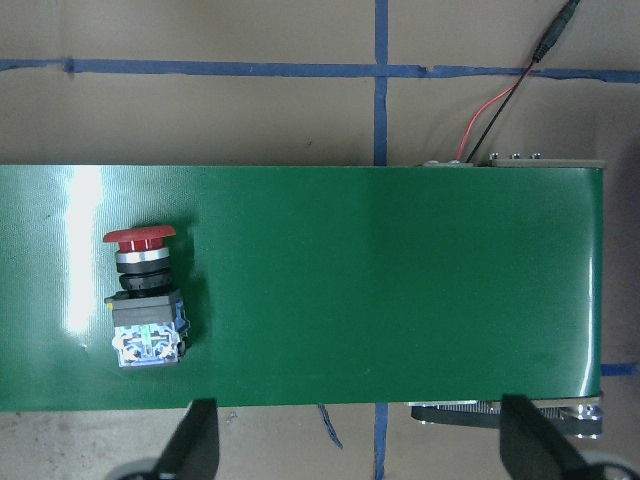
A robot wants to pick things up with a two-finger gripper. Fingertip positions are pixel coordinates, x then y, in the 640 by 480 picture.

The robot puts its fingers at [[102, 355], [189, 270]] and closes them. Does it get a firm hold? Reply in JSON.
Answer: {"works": true}

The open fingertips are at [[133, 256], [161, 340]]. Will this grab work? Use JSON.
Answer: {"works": false, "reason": "too_narrow"}

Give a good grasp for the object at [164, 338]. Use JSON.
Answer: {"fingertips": [[94, 304], [197, 288]]}

